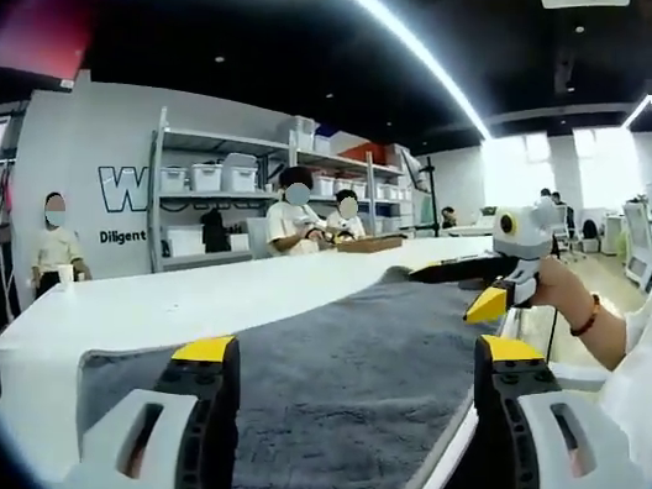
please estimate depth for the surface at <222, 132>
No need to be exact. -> 9 feet.
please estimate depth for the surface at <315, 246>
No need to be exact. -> 6 feet.
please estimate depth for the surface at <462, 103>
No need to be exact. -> 10 feet.
